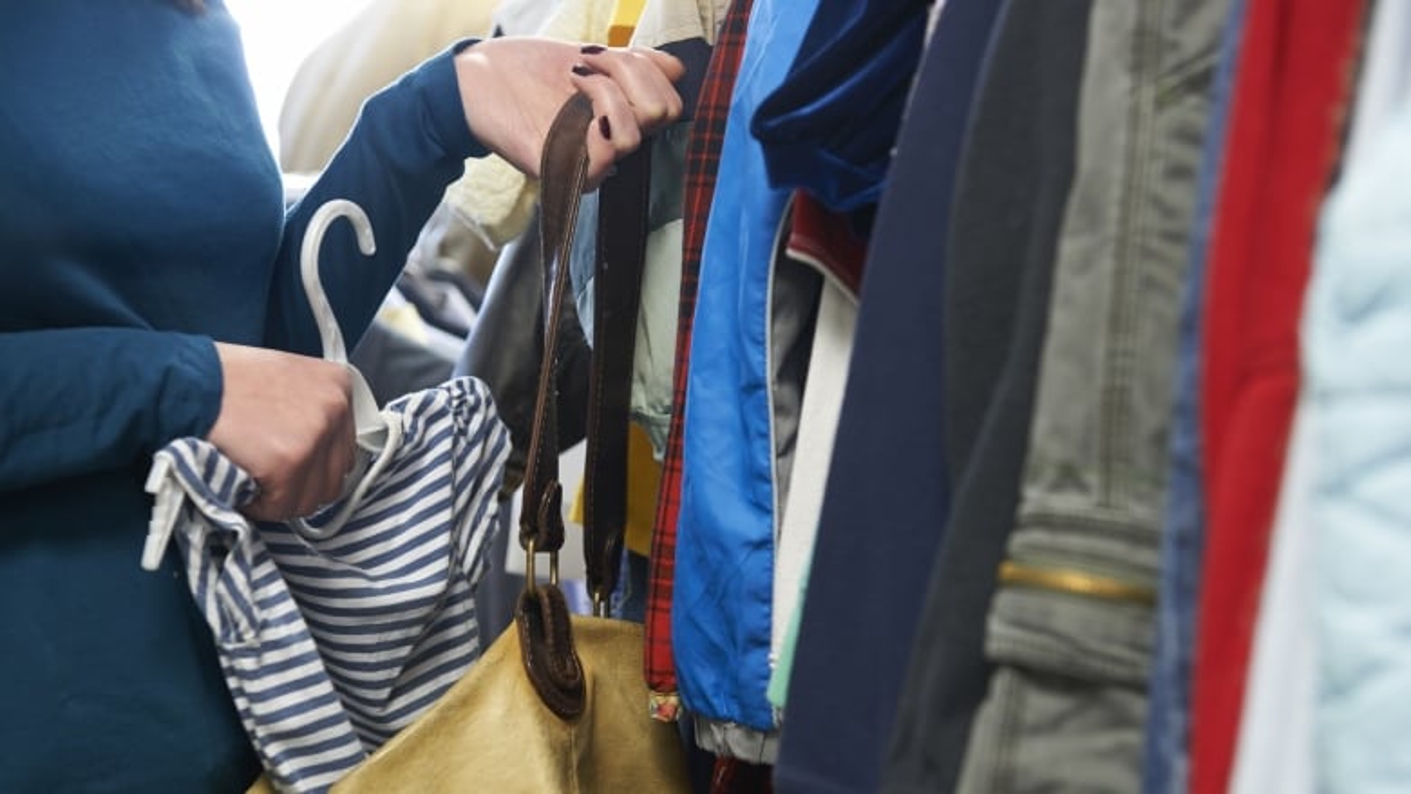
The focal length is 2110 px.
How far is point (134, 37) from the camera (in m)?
1.071
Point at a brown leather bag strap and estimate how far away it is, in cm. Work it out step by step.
Pixel: (603, 404)
Edges: (559, 713), (587, 100)
Span in pixels = sqrt((587 - 559)^2 + (713 - 100)^2) = 614 px
Real span ≈ 33.9 cm
Distance = focal length * real span / span in pixels = 2110 * 33.9 / 614 = 116.5 cm
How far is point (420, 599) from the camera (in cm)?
110.0
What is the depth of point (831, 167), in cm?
97.0
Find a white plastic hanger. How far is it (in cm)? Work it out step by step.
Pixel: (333, 351)
Edges: (156, 568), (369, 221)
Span in pixels = sqrt((369 - 156)^2 + (568 - 221)^2) = 407 px
Real span ≈ 21.4 cm
Distance = focal length * real span / span in pixels = 2110 * 21.4 / 407 = 110.9 cm
